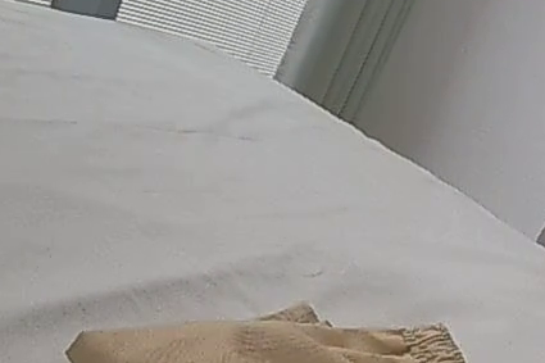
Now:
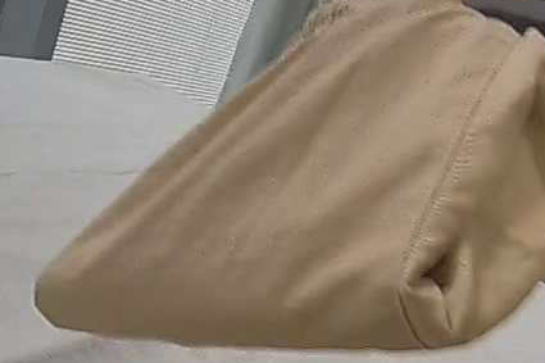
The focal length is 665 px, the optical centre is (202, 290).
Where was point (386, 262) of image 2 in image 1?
moved
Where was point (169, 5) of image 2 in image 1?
out of view
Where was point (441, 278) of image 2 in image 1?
moved
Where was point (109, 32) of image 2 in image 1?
out of view
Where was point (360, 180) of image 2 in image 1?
moved
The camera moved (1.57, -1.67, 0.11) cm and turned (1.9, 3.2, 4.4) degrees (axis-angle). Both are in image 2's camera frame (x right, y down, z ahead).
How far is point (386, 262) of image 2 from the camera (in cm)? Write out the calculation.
Same point in image 1: it moved, so can't triangulate
Depth: about 20.8 cm
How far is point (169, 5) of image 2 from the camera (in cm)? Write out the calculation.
Same point in image 1: out of view, so can't triangulate
Depth: about 173.2 cm
